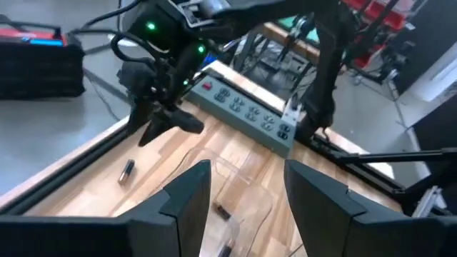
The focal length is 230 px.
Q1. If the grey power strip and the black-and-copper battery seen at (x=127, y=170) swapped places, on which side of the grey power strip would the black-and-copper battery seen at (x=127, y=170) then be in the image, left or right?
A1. right

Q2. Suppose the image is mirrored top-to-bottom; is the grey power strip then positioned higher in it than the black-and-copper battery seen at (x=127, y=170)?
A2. no

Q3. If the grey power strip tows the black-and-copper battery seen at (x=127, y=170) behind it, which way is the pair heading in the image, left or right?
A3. right

